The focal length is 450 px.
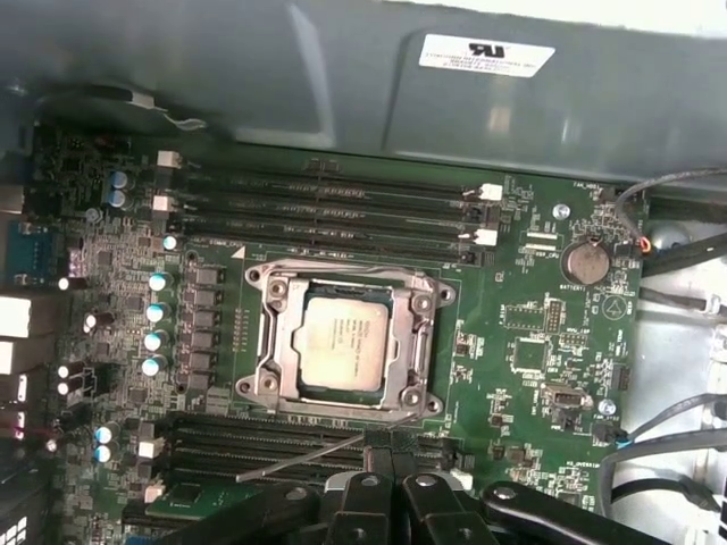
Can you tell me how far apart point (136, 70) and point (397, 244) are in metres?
0.130

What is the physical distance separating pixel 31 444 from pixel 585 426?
11.03 inches

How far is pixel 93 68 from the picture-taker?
151 millimetres

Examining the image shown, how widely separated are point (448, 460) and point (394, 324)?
0.232ft

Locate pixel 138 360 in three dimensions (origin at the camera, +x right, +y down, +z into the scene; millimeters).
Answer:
(-115, 42, 227)

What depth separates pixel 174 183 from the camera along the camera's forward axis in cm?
21.0

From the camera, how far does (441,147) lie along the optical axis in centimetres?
20.2

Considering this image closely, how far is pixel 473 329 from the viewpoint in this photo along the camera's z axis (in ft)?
0.746

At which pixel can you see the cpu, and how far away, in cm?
(345, 338), 21.9 cm

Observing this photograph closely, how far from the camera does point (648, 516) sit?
0.246m

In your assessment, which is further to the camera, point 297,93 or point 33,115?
point 33,115

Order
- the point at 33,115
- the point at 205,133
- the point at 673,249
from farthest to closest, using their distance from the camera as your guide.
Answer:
the point at 673,249 > the point at 205,133 > the point at 33,115

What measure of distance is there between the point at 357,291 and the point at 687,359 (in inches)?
7.32

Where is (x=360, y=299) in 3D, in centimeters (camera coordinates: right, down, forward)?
(-0.1, 1.0, 22.0)

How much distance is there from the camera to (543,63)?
0.365 feet

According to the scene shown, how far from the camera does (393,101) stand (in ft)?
0.491

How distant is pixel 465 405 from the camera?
0.229 m

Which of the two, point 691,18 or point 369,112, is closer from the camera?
point 691,18
